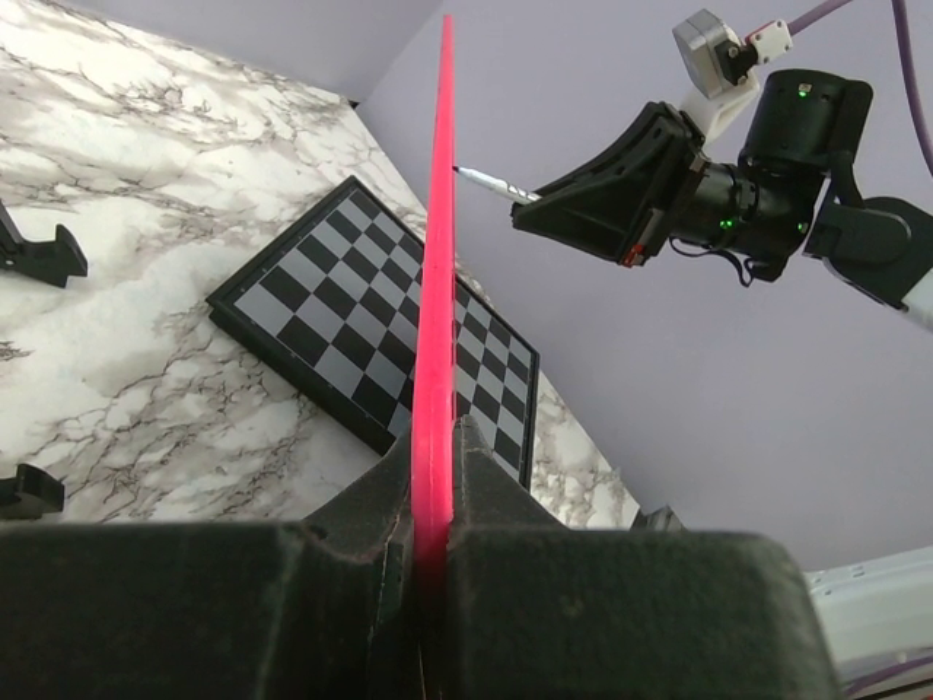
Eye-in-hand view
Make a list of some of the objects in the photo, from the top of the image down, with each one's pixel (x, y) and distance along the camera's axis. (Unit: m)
1. black plastic part: [735, 60], 0.340 m
2. black plastic part: [802, 117], 0.386 m
3. black plastic part: [844, 188], 0.389 m
4. black plastic part: [623, 204], 0.392 m
5. black plastic part: [764, 218], 0.398 m
6. black plastic part: [882, 248], 0.384 m
7. black plastic part: [61, 258], 0.320 m
8. black and white chessboard: [331, 305], 0.479 m
9. black plastic part: [32, 493], 0.240 m

